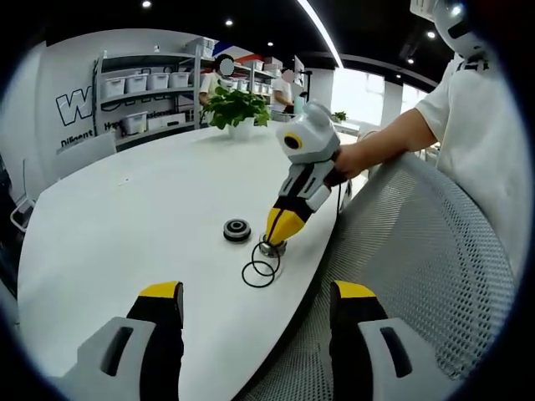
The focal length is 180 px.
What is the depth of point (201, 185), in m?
0.431
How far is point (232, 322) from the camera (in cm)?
16.1
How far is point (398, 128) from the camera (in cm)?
23.3
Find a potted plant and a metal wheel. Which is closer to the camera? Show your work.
Potted plant: pixel (236, 107), depth ≈ 80.3 cm
Metal wheel: pixel (236, 230), depth ≈ 27.0 cm
Comparison: 27.0 < 80.3
Answer: metal wheel
